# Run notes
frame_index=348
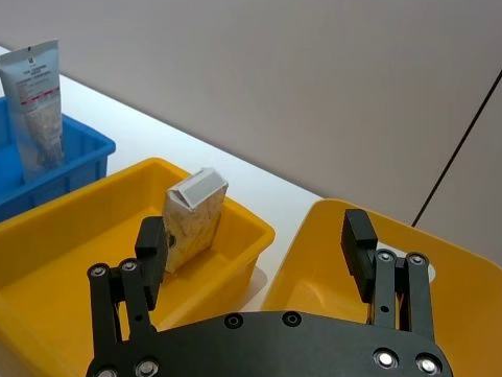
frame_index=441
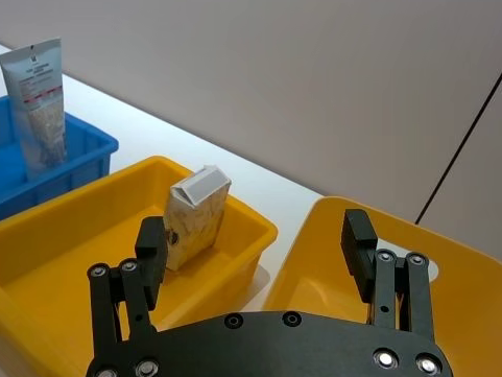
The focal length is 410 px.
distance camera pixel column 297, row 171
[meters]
0.633 m
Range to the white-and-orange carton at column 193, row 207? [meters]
0.373 m
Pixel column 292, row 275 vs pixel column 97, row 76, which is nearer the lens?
pixel column 292, row 275
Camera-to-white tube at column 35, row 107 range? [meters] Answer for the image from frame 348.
0.423 m
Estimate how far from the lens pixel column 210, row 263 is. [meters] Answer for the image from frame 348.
0.459 m
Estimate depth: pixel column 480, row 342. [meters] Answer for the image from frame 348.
0.389 m
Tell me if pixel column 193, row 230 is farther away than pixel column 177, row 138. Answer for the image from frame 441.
no
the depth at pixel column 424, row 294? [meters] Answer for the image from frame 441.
0.144 m
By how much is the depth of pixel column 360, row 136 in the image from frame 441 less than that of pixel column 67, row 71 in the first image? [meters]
0.202 m
